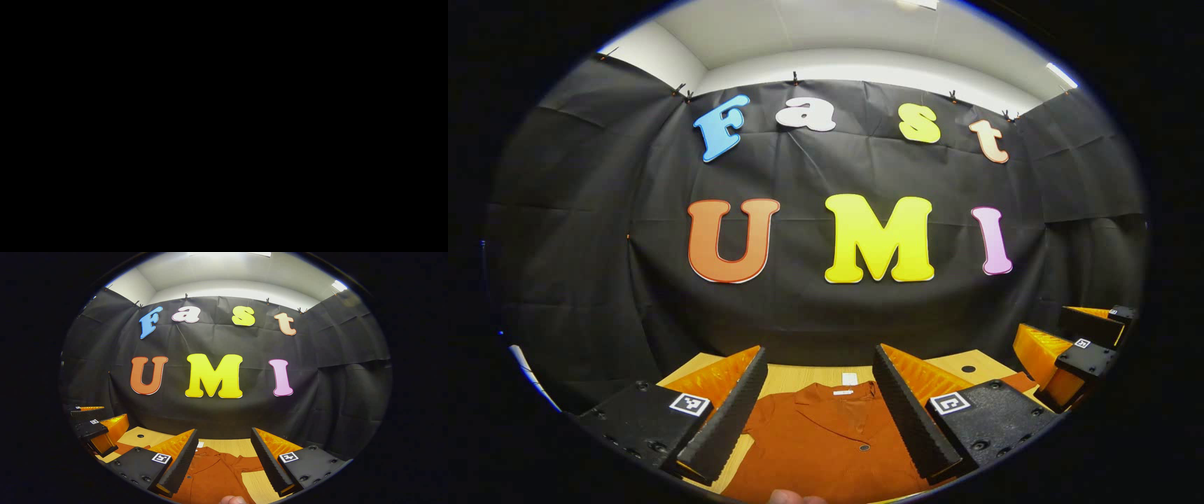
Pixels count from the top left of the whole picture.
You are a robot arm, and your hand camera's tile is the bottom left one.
Question: Quick check: how far is the surface at (307, 350) from the desk located at (228, 444) (inches)?
Answer: 43.4 inches

Question: What is the distance between the camera and the desk located at (228, 444) (inches)?
Answer: 25.2 inches

Question: What's the distance from my viewpoint to the black cloth wall located at (210, 413) (inches)?
Answer: 27.1 inches

Question: camera to the surface at (249, 435) distance pls
(in inches)
Answer: 28.5 inches

Question: Tell me how far into the scene the surface at (271, 366) sits, measured from the camera. (in inches)
Answer: 29.7 inches

Question: Hey, which is nearer the camera, the surface at (283, 331) or the surface at (218, 463)?
Answer: The surface at (218, 463)

Question: Give me the depth of the surface at (150, 354). (in inches)
Answer: 26.2 inches

Question: how far apart the black cloth wall located at (210, 413) and the surface at (218, 463)
(in inches)
Answer: 14.3 inches

